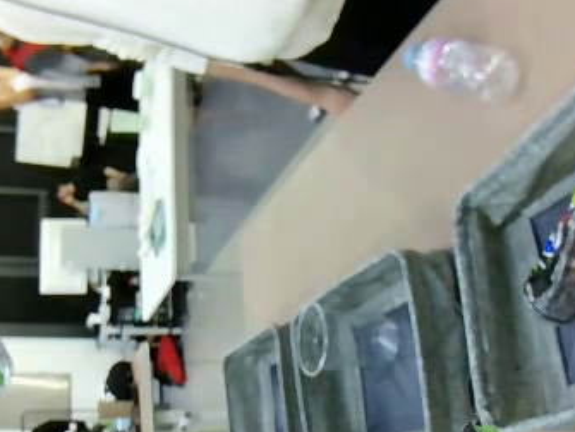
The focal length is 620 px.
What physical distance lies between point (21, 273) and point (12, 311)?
16.66 inches

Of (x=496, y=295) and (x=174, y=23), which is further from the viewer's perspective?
(x=174, y=23)

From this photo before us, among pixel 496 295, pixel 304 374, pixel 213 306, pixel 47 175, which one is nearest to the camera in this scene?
pixel 496 295

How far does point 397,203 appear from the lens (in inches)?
31.16

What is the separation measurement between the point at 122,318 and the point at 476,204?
17.899ft

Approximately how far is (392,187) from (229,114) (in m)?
3.907

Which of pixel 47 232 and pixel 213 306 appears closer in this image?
pixel 213 306

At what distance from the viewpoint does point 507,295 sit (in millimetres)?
558

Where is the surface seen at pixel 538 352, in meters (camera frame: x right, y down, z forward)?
(0.226, 0.118, 0.528)

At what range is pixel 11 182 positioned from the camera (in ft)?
21.773

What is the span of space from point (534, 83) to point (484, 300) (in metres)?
0.215

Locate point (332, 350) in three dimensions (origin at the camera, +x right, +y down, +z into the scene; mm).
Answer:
(61, 183, 846)

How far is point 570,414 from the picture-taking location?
395mm

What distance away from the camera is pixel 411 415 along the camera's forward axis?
714 mm

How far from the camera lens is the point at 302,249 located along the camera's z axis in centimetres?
105.3

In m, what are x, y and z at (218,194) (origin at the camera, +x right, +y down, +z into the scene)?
(-0.509, -0.164, 4.685)

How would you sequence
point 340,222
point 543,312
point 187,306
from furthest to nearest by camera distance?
point 187,306 > point 340,222 > point 543,312

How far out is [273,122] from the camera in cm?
374.7

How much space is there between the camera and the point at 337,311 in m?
0.838

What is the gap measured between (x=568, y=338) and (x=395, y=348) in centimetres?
28.9

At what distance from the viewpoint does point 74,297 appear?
6449 millimetres

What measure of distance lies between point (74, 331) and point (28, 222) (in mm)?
1327
